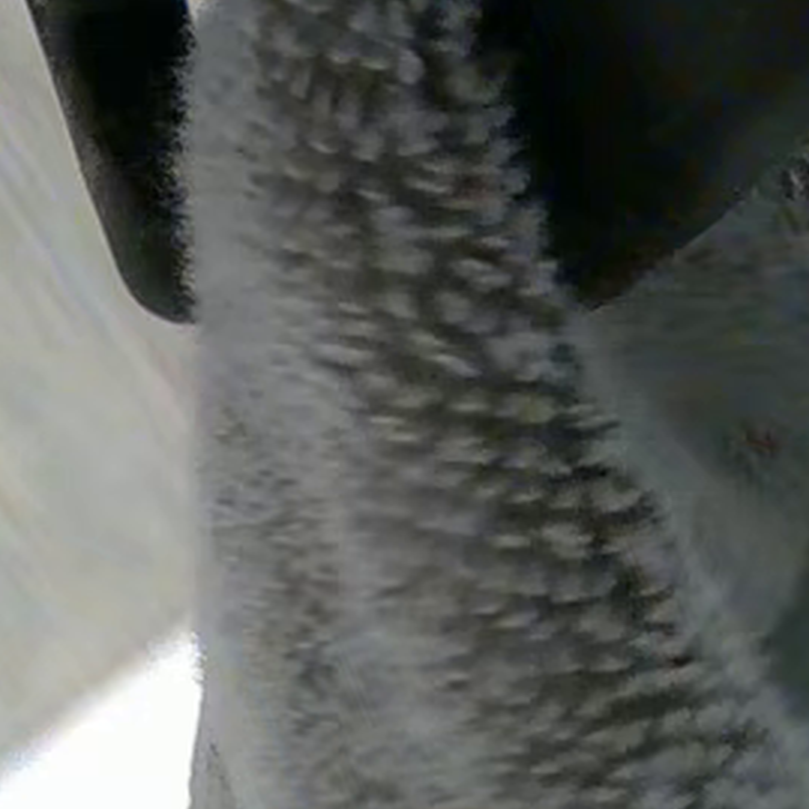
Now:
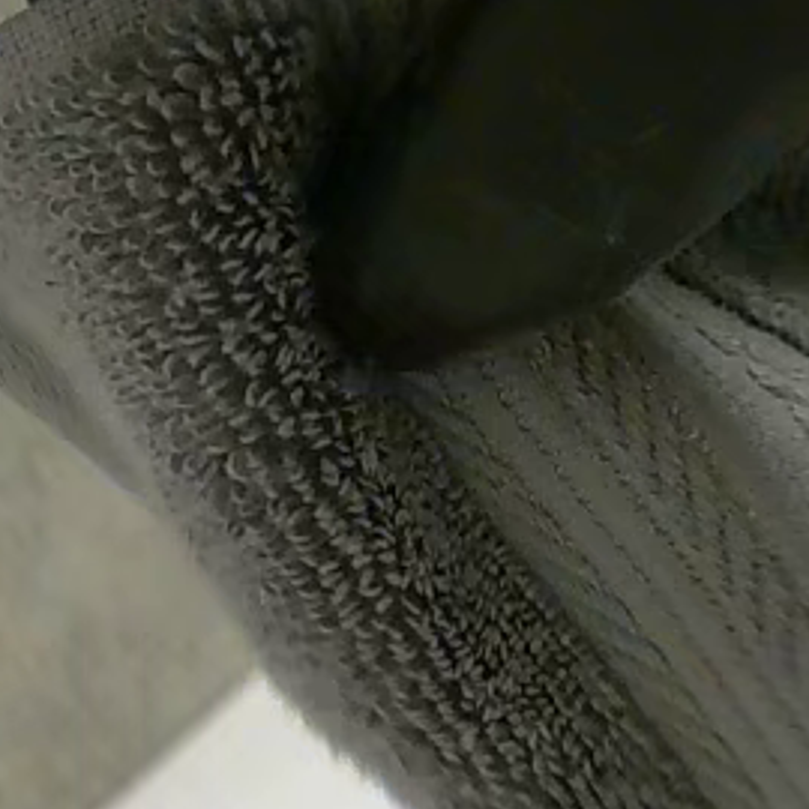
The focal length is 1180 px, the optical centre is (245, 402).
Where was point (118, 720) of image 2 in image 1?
out of view
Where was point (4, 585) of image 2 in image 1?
out of view
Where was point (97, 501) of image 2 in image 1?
out of view
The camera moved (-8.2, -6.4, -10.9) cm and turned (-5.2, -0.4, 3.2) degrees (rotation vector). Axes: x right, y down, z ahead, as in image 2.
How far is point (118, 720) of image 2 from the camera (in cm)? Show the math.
In image 1: out of view, so can't triangulate
Depth by eye: about 74.8 cm
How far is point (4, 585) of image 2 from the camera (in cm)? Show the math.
In image 1: out of view, so can't triangulate
Depth by eye: about 72.1 cm
